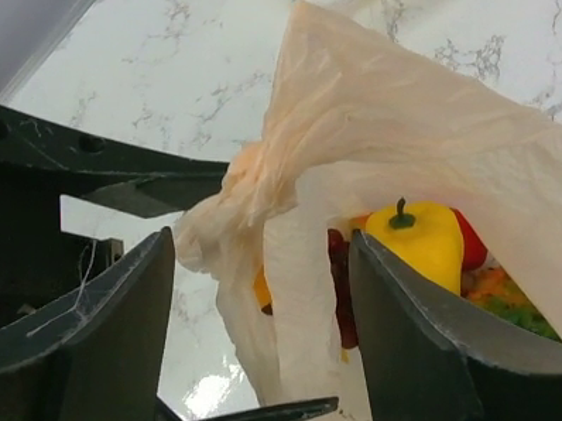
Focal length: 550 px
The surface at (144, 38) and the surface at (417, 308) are 609 millimetres apart.
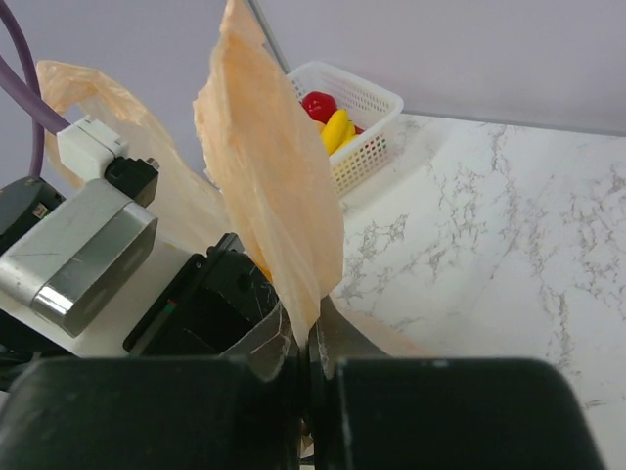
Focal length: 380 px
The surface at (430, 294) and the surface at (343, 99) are 443 millimetres apart.
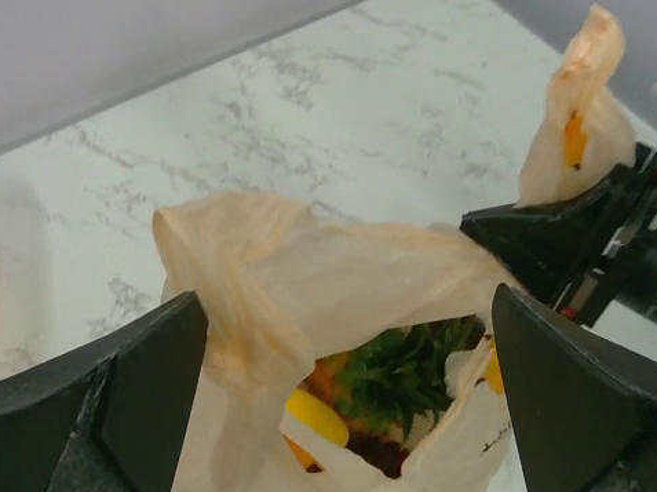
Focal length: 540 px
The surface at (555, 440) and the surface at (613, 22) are 184 millimetres apart.
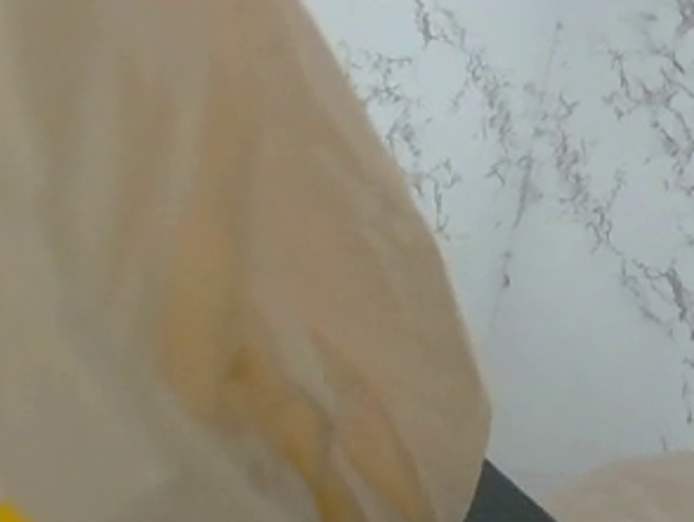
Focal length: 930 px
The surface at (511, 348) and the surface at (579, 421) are 47 millimetres apart.
